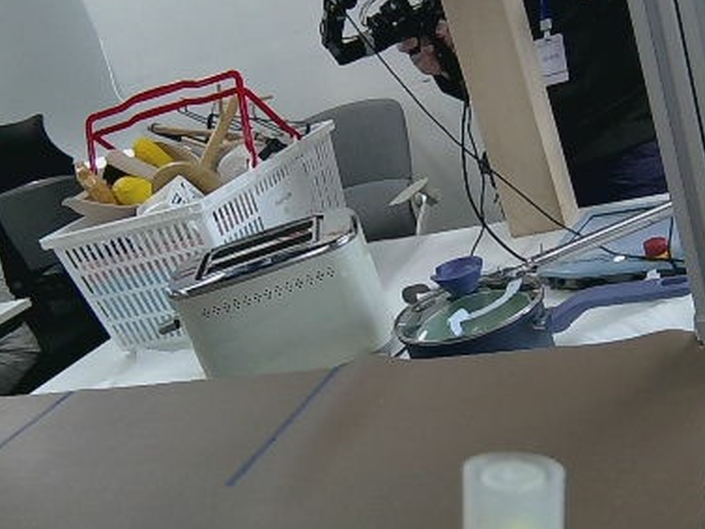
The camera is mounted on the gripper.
Query: Does point (455, 494) appear deeper in the image than point (307, 389)?
Result: No.
Query: what's the real distance point (307, 389) to point (401, 468)
Roughly is fine. Tell me briefly.
Result: Roughly 219 mm in a straight line.
Query: By what amount is point (466, 283) deeper than point (401, 468)? Roughly is fine. Tell me briefly.
Result: Around 262 mm, I think.
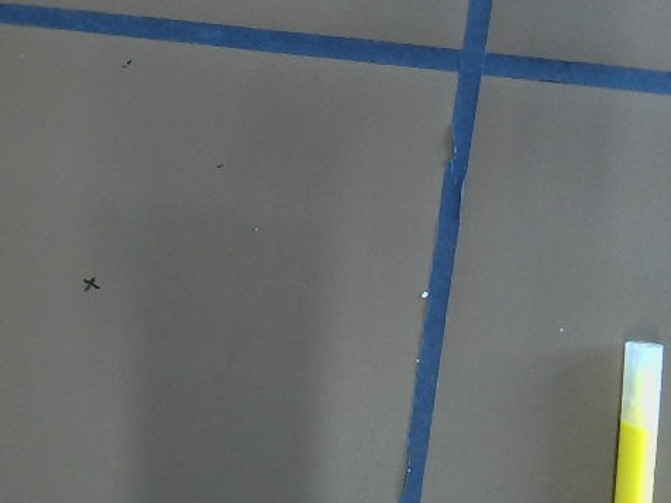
Query: what's the real distance point (238, 407) to point (52, 103)
Roughly is fine. Tell me briefly.
Result: Roughly 171 mm in a straight line.
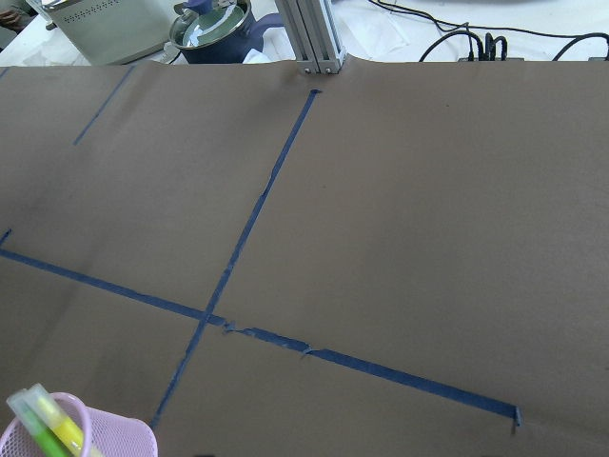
Query: what's the real distance point (173, 391) to point (25, 138)
Roughly is fine. Tell me briefly.
Result: Roughly 620 mm in a straight line.
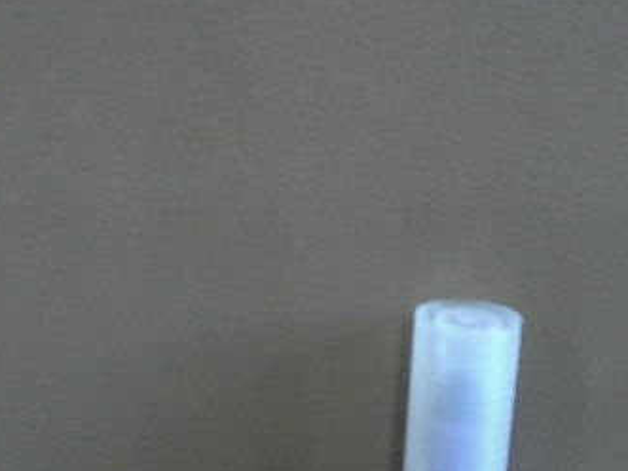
Query: what's the real distance point (59, 306) to point (539, 67)
Roughly is fine. Tell me briefly.
Result: Roughly 82 mm in a straight line.
